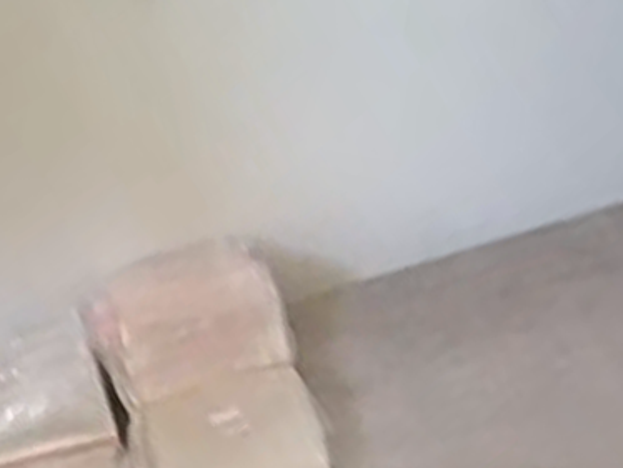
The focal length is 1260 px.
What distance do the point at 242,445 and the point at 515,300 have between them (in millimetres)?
246

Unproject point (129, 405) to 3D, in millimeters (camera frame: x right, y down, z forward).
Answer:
(-117, 110, 802)

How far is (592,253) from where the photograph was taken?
0.933 metres

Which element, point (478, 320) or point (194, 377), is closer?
point (194, 377)

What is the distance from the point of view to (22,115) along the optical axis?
0.922 metres

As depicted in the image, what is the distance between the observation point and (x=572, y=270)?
92.7cm

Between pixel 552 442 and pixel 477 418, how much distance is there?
52mm

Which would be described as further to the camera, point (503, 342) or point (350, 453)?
point (503, 342)

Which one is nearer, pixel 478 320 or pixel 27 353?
pixel 27 353

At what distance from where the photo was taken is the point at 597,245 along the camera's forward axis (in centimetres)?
93.7

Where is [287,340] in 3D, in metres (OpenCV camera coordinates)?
(-0.016, 0.071, 0.835)

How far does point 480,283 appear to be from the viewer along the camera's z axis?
36.29 inches

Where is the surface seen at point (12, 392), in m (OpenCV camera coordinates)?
(-0.193, 0.102, 0.805)

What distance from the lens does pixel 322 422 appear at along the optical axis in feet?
2.638

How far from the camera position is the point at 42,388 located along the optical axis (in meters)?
0.815

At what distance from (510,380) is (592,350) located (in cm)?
6.4

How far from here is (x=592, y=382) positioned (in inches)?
33.63

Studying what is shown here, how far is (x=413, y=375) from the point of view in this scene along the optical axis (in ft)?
2.828

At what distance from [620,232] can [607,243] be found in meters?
0.015

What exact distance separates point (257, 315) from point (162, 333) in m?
0.066

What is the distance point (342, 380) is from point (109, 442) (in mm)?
163
